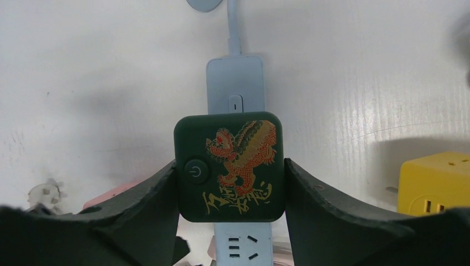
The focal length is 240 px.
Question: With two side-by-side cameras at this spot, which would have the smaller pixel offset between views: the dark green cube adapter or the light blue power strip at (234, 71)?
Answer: The light blue power strip

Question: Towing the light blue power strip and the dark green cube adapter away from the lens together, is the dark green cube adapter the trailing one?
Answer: Yes

